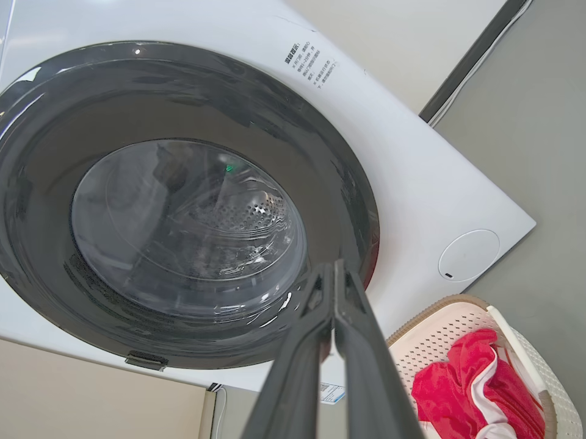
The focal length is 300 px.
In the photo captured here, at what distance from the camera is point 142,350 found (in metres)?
0.492

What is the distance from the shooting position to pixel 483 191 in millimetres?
381

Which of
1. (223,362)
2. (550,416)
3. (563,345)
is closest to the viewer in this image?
(550,416)

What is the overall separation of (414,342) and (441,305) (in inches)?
3.23

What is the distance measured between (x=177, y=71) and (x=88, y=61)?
73 millimetres

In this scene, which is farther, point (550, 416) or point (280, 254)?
point (280, 254)

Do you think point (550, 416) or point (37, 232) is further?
point (37, 232)

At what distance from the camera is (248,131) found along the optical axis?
0.984 ft

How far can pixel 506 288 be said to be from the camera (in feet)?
1.497

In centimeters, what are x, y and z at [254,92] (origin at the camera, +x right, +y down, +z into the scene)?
(-3.4, -11.5, 27.9)

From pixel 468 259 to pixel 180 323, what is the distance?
1.556ft

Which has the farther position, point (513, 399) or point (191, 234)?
point (191, 234)

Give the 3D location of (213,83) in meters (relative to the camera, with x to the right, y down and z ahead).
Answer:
(-0.070, -0.122, 0.277)

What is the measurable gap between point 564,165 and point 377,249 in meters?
0.369

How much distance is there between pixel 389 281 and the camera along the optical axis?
1.538 feet

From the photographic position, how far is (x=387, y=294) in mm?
486

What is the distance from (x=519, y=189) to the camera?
50.2 cm

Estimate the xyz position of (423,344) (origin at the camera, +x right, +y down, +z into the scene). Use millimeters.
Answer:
(202, 194, 448)

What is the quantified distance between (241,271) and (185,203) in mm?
141

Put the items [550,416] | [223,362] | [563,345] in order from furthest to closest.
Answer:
[223,362] → [563,345] → [550,416]

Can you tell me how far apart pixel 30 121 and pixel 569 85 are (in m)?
0.781

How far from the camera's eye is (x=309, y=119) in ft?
0.948

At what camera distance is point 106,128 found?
1.012 feet
